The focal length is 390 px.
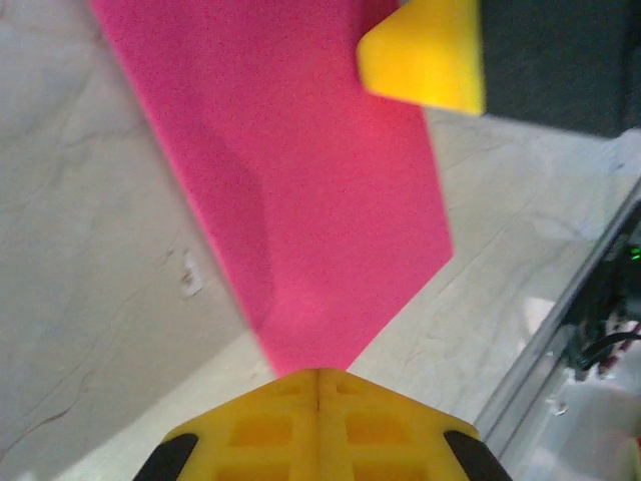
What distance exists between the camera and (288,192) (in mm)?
111

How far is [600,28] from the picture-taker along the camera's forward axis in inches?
3.32

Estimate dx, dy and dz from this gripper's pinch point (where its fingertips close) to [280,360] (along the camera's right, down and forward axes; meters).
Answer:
(-0.011, 0.001, 0.026)

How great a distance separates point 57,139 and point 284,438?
0.07 m

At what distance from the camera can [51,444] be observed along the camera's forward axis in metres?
0.08

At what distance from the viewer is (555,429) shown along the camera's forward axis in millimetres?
309

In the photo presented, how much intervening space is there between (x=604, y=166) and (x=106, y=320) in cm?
34.7

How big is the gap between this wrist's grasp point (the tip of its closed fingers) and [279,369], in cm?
2.9

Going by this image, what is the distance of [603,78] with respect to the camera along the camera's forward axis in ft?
0.29

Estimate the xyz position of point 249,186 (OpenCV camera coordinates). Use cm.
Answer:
(-1.7, -1.4, 10.2)

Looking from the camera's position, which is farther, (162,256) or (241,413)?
(162,256)

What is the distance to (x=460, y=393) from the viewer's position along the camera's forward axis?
198 mm

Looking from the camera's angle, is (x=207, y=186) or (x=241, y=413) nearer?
(x=241, y=413)

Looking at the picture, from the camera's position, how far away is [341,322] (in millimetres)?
133

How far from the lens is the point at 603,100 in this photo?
0.297ft

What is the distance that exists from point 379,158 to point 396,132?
0.01 meters

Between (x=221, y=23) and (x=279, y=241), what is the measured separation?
2.20 inches

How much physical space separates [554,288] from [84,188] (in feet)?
0.93

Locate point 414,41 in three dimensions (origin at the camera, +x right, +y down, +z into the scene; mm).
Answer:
(26, -52, 101)

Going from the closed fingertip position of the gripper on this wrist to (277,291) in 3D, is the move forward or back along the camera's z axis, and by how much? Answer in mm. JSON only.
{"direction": "forward", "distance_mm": 21}

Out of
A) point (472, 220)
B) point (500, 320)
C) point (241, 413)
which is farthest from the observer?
point (500, 320)

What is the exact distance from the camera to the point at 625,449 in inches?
21.10

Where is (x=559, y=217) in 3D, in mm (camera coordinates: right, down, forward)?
(157, -15, 250)

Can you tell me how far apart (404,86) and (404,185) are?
0.04 metres

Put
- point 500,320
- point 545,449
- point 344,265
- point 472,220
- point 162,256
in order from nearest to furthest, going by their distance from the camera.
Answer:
point 162,256
point 344,265
point 472,220
point 500,320
point 545,449

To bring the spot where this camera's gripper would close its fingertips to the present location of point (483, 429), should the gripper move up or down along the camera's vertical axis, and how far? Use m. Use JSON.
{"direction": "down", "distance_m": 0.072}

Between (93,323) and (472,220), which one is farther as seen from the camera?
(472,220)
